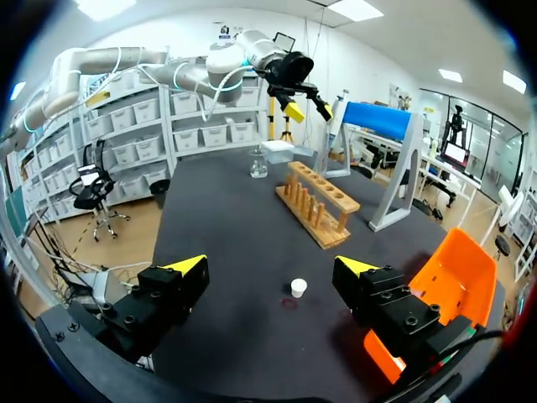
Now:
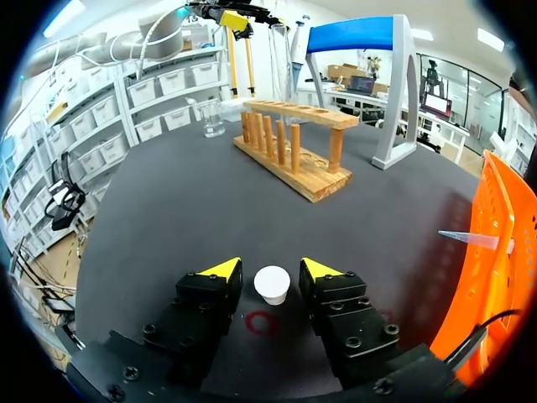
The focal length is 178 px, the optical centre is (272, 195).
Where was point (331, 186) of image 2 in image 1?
[335, 241]
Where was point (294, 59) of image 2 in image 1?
[331, 130]
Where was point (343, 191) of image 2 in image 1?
[343, 244]
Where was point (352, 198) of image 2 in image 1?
[347, 250]
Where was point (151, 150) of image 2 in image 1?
[199, 173]
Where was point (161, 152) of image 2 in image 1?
[213, 180]
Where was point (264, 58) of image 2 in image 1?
hidden
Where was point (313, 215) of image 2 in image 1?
[322, 257]
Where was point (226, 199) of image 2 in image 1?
[273, 238]
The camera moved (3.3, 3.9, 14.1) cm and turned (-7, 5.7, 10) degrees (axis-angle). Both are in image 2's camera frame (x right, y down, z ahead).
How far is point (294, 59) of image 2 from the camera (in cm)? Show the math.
In image 1: (331, 130)
Lens distortion: too large to triangulate
Estimated depth ≈ 30.4 cm
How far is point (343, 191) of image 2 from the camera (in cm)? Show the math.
In image 1: (343, 244)
Lens distortion: too large to triangulate
Estimated depth ≈ 19.9 cm
